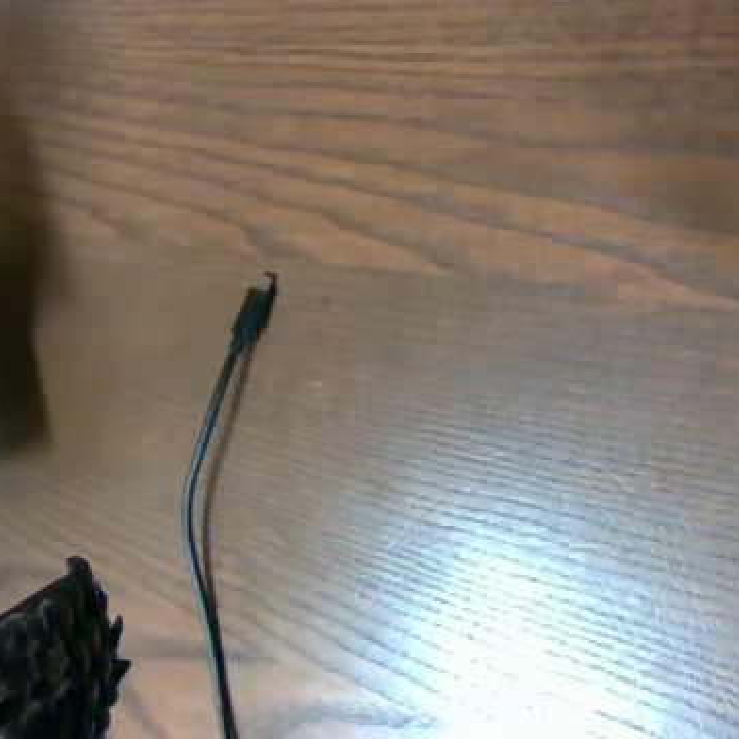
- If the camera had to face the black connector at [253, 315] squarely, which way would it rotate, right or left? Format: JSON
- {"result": "left"}
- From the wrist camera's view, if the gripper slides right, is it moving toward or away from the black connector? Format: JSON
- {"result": "away from"}
